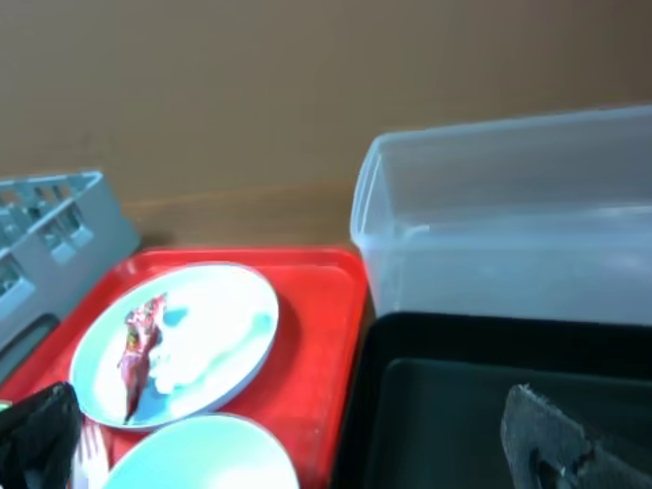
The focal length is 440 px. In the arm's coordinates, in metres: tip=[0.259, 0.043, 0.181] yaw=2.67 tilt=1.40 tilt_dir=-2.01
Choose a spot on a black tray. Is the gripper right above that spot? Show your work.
Black tray: pixel (640, 378)
Going straight down, the gripper lands: below the image
Offset right in the image: about 0.187 m
Offset up in the image: about 0.122 m
Image right, in the arm's axes = (cos(yaw), sin(yaw)) = (cos(2.67), sin(2.67)) = (-0.891, 0.454)
Image up, in the arm's axes = (-sin(yaw), cos(yaw)) = (-0.454, -0.891)
Move = offset right * image right + offset up * image up = 0.187 * (-0.891, 0.454) + 0.122 * (-0.454, -0.891) = (-0.222, -0.024) m
Goal = tip + move = (0.259, 0.043) + (-0.222, -0.024) = (0.037, 0.019) m
Distance to move = sqrt((-0.222)^2 + (-0.024)^2) = 0.223 m
Lined up (within 0.02 m)? 0.223 >= 0.02, so no
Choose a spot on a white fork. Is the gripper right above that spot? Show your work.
White fork: pixel (91, 467)
Going straight down, the gripper lands: below the image
Offset right in the image: about -0.182 m
Offset up in the image: about 0.105 m
Image right, in the arm's axes = (cos(yaw), sin(yaw)) = (cos(2.67), sin(2.67)) = (-0.891, 0.454)
Image up, in the arm's axes = (-sin(yaw), cos(yaw)) = (-0.454, -0.891)
Move = offset right * image right + offset up * image up = -0.182 * (-0.891, 0.454) + 0.105 * (-0.454, -0.891) = (0.114, -0.176) m
Goal = tip + move = (0.259, 0.043) + (0.114, -0.176) = (0.373, -0.133) m
Distance to move = sqrt(0.114^2 + (-0.176)^2) = 0.210 m
Lined up (within 0.02 m)? 0.210 >= 0.02, so no
